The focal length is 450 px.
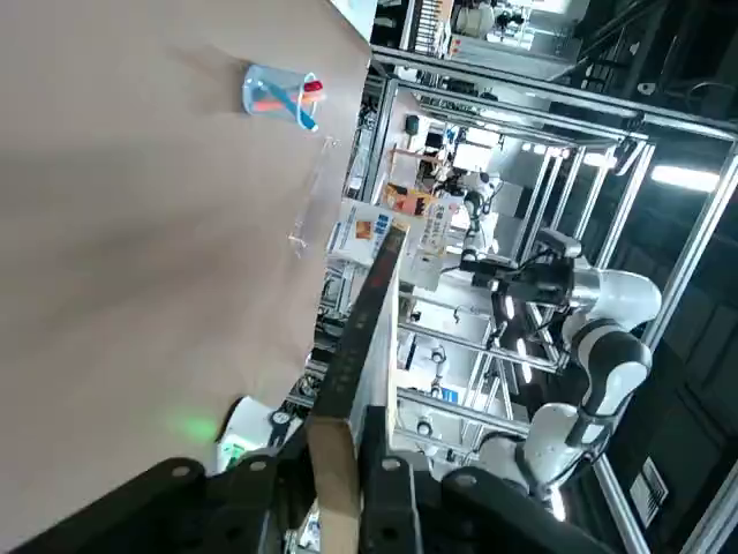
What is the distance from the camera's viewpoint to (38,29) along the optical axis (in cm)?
37.4

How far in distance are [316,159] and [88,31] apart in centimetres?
80.5

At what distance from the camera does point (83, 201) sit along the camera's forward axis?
0.467 meters

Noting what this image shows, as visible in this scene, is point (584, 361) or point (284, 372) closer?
point (584, 361)

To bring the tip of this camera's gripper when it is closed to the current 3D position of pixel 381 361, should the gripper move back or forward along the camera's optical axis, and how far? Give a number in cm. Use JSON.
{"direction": "forward", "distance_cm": 1.9}

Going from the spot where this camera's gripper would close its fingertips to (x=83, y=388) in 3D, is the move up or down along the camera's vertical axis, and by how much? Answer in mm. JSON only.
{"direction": "down", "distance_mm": 78}

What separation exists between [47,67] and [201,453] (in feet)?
2.664

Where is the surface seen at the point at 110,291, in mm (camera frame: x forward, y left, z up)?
(547, 321, -10)

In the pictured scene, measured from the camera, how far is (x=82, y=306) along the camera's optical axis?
0.508 m

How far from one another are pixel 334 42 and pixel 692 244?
121.8 centimetres

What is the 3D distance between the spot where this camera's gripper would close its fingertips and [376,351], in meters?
0.029

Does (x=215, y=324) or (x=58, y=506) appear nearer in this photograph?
(x=58, y=506)

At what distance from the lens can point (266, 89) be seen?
738 mm

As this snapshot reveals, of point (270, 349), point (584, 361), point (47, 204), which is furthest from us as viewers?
point (270, 349)

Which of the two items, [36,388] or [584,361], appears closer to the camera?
[36,388]

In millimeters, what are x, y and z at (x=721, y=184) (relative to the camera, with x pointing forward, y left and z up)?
(1327, -1048, 297)

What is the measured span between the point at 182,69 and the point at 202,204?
203 mm

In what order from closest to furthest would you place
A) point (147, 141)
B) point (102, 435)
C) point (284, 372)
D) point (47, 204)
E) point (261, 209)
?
point (47, 204) < point (147, 141) < point (102, 435) < point (261, 209) < point (284, 372)

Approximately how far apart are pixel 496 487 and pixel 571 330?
0.871 m

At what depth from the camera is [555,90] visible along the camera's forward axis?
1.327 metres

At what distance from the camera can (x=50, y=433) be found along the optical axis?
51.1cm

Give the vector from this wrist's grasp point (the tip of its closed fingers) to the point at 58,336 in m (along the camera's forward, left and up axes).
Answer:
(0.328, 0.333, -0.007)

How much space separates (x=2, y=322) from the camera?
1.357 ft

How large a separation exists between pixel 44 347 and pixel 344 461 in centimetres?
49.0

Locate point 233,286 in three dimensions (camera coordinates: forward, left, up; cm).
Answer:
(90.0, 27.7, -0.7)

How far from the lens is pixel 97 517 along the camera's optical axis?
89mm

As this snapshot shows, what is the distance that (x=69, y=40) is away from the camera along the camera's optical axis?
1.325ft
